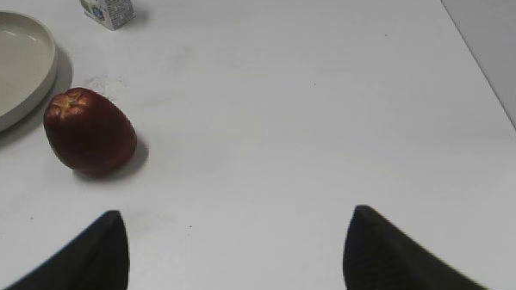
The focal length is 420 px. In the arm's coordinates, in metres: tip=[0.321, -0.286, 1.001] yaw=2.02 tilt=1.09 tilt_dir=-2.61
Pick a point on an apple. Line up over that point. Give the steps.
Apple: at (90, 132)
Where the gripper would land: below the image
Error right in the image ≈ -0.147 m
Error up in the image ≈ 0.185 m
Image right, in the arm's axes = (cos(yaw), sin(yaw)) = (cos(2.02), sin(2.02)) = (-0.434, 0.901)
Image up, in the arm's axes = (-sin(yaw), cos(yaw)) = (-0.901, -0.434)
Move = error right × image right + error up × image up = -0.147 × (-0.434, 0.901) + 0.185 × (-0.901, -0.434) = (-0.103, -0.213) m
New position = tip + move = (0.321, -0.286) + (-0.103, -0.213) = (0.218, -0.499) m
Distance to move = √((-0.103)² + (-0.213)²) = 0.237 m
Lined up already (within 0.02 m)? 0.237 ≥ 0.02, so no
